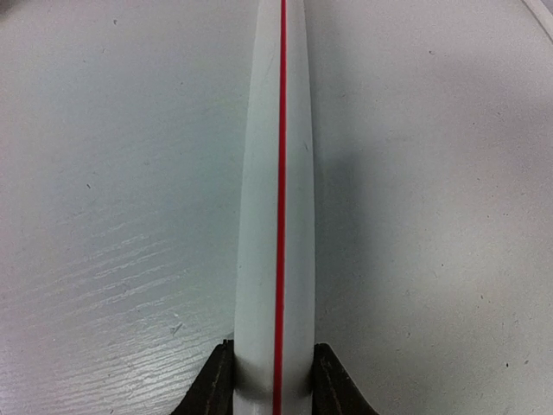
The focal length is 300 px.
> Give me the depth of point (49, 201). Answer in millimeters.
approximately 107 mm
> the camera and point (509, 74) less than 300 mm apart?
yep
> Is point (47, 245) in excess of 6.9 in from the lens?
nope
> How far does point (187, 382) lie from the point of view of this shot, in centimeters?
approximately 9.2 cm
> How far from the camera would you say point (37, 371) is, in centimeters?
approximately 8.4 cm
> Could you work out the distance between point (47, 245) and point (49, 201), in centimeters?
approximately 2.0 cm
